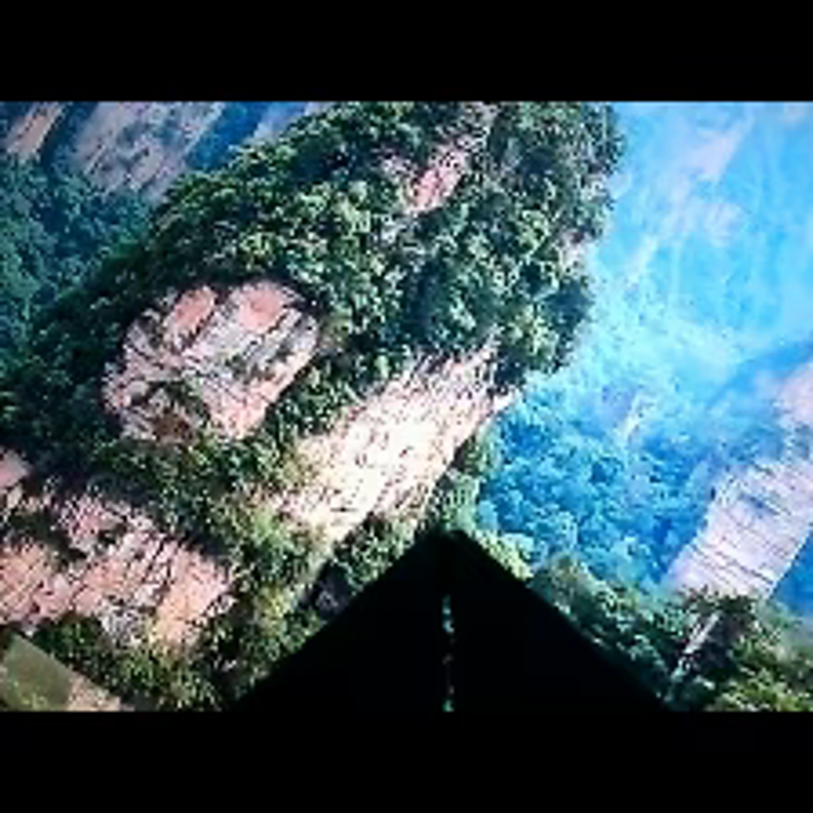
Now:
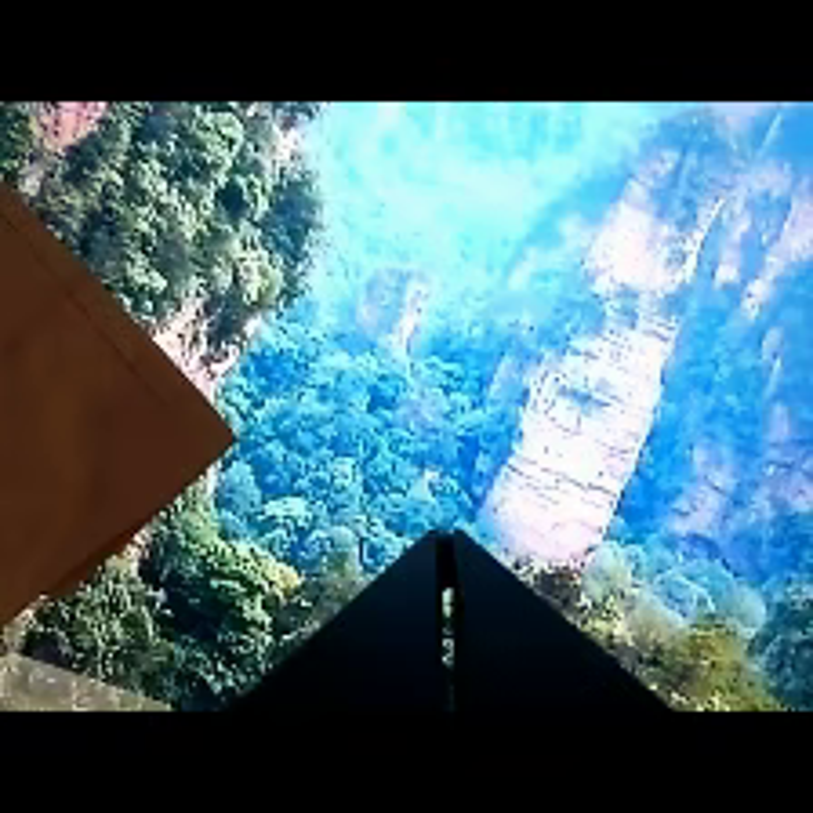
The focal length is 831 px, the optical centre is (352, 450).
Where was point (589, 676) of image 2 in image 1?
on the gripper
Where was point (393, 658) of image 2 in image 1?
on the gripper
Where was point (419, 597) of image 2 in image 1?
on the gripper
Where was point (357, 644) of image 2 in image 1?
on the gripper
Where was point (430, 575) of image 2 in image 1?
on the gripper
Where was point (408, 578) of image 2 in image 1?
on the gripper
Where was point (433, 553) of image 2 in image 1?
on the gripper
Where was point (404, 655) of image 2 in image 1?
on the gripper
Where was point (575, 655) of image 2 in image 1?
on the gripper
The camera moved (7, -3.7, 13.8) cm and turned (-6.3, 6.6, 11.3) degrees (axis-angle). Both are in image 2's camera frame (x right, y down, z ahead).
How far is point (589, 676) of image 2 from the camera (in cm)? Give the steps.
Match in image 1: it moves with the camera, so can't triangulate
Depth by eye ≈ 10.6 cm
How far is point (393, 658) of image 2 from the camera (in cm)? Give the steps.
Match in image 1: it moves with the camera, so can't triangulate
Depth by eye ≈ 11.1 cm
